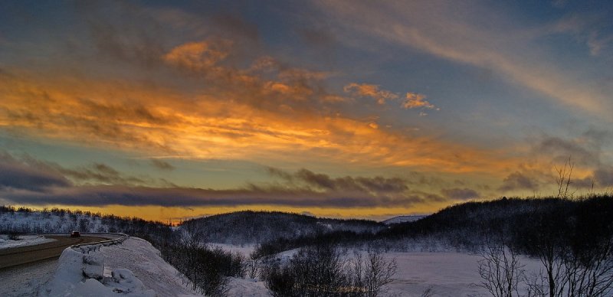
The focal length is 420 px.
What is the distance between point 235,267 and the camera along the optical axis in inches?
2916

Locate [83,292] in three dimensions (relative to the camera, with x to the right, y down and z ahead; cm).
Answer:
(-622, 400, 1165)

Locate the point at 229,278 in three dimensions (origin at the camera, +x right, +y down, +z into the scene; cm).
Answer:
(-1044, 1761, 5675)

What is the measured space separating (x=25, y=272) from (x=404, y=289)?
72729 millimetres

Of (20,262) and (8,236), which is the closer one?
(20,262)

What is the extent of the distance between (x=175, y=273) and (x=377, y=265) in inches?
997

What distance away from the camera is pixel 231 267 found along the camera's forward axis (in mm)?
71562

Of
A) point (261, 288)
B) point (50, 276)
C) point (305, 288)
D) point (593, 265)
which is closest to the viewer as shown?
point (593, 265)

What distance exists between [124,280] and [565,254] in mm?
13673

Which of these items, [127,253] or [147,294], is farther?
[127,253]

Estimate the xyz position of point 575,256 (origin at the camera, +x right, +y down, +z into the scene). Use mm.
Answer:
(7736, 3114, 12023)

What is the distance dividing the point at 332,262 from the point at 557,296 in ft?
127

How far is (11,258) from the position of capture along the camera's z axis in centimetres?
2384

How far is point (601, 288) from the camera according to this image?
1123 cm

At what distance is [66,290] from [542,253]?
14.1 metres

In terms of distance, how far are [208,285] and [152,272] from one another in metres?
13.0

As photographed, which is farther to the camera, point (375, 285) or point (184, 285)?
point (375, 285)

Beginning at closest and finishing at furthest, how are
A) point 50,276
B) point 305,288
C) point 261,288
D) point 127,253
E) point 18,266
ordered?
point 50,276 < point 18,266 < point 127,253 < point 305,288 < point 261,288

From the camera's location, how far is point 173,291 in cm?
2200

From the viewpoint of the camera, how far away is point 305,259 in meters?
63.7

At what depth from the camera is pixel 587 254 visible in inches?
490

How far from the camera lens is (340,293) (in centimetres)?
5419

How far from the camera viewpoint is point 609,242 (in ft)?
37.6
